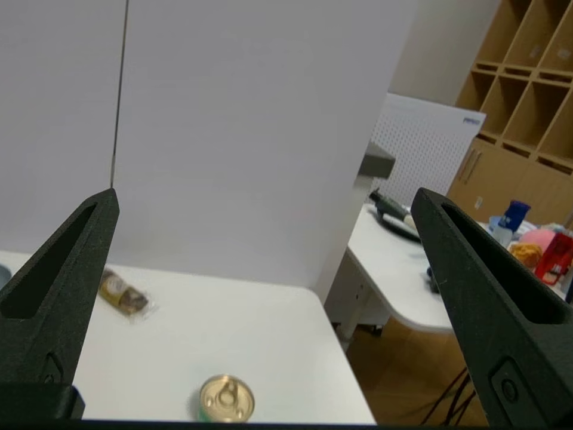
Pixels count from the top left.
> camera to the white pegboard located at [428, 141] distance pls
138.5 cm
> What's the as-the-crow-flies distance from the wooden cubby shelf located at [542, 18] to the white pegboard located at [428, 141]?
162.8 cm
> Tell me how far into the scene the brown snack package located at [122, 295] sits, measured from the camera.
59.2 cm
